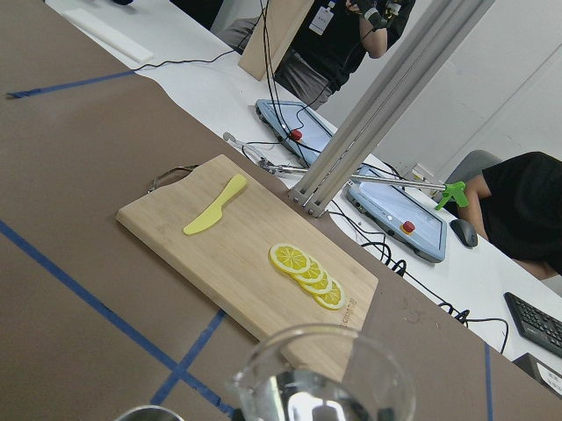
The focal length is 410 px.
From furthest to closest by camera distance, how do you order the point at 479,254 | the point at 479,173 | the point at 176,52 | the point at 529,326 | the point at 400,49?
the point at 479,173
the point at 479,254
the point at 176,52
the point at 529,326
the point at 400,49

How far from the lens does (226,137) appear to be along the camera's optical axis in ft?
3.077

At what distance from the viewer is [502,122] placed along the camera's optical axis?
7.399 feet

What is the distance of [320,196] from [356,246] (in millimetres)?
112

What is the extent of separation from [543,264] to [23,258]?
1.710m

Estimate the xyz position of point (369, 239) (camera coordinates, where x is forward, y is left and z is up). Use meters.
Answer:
(0.954, -0.205, -0.072)

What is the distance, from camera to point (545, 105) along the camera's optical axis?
2147mm

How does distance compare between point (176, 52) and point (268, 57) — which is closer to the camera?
point (176, 52)

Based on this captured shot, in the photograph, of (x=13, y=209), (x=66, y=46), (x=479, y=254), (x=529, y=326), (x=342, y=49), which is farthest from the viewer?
(x=342, y=49)

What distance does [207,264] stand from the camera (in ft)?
1.602

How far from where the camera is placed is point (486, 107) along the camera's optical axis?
2.251 m

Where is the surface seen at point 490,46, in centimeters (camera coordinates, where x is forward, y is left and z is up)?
(212.9, -109.5, 85.4)

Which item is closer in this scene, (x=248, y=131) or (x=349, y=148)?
(x=349, y=148)

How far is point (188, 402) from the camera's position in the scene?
1.252 ft

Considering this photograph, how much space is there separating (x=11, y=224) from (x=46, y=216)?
0.114 feet

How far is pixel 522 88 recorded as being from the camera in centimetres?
215.4

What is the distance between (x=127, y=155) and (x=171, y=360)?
1.011 feet

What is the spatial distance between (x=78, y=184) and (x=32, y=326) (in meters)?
0.195

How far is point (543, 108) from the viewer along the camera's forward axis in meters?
2.158

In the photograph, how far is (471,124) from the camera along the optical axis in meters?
2.317

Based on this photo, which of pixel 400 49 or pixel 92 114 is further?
pixel 92 114

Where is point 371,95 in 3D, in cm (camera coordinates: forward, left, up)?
(58.0, -12.7, 16.3)

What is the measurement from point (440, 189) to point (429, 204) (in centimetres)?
6.2
